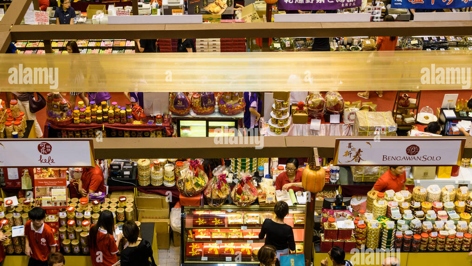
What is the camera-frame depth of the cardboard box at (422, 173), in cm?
884.4
